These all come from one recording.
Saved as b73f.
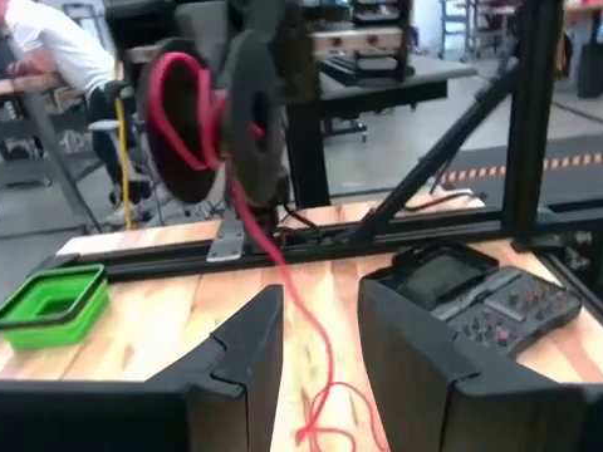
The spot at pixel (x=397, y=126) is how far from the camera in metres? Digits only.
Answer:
3.85
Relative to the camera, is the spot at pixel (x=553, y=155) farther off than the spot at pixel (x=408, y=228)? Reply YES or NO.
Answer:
YES.
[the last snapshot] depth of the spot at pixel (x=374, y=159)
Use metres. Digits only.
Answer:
3.10
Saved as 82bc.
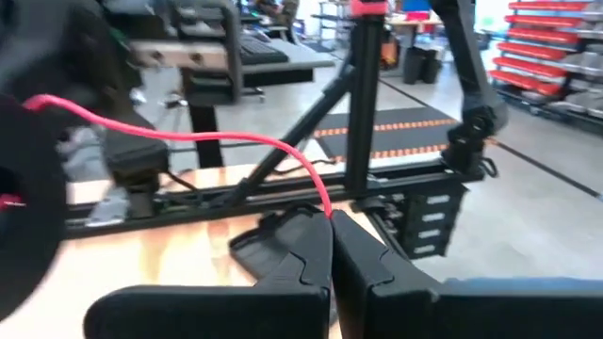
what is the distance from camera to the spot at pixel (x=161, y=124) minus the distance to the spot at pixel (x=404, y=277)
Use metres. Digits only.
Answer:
2.80
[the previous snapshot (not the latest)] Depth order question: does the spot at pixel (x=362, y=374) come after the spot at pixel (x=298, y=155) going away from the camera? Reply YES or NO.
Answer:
NO.
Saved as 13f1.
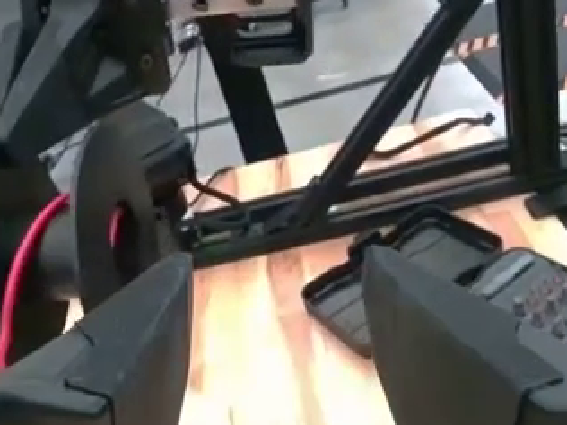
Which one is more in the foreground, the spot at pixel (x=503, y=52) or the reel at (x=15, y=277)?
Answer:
reel at (x=15, y=277)
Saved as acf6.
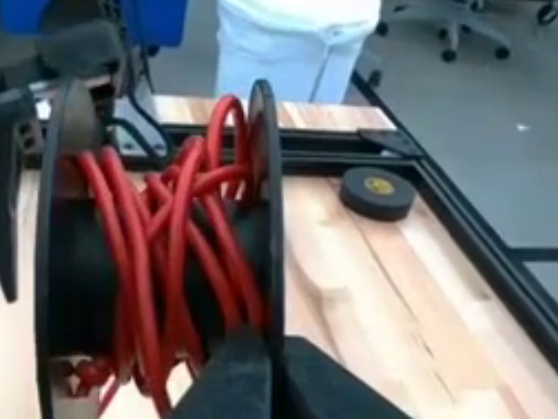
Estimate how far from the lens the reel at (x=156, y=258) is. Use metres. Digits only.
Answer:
0.12
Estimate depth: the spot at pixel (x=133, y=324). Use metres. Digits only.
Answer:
0.12
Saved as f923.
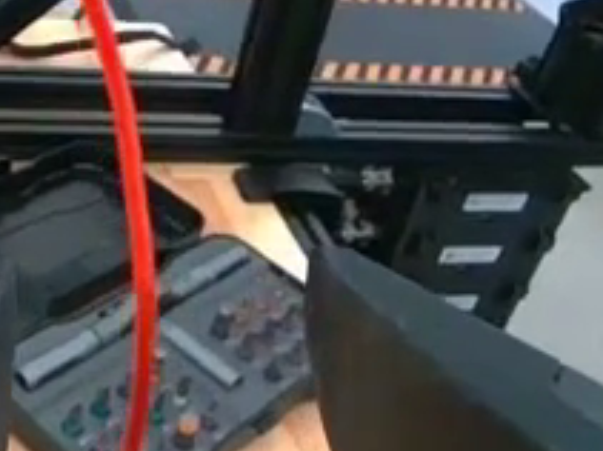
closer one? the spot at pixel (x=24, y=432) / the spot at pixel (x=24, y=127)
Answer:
spot at pixel (x=24, y=432)
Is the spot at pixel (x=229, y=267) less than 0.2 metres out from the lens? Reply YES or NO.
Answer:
NO.
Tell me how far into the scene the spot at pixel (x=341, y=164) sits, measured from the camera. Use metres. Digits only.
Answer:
0.59
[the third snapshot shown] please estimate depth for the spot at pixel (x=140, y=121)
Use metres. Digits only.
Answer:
0.53
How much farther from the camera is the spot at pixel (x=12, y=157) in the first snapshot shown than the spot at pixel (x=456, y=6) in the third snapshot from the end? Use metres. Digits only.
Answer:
2.77
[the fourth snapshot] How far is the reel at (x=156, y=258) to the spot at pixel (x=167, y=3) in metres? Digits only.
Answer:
2.04
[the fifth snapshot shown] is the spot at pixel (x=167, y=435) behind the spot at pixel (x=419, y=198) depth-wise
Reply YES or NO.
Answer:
NO.
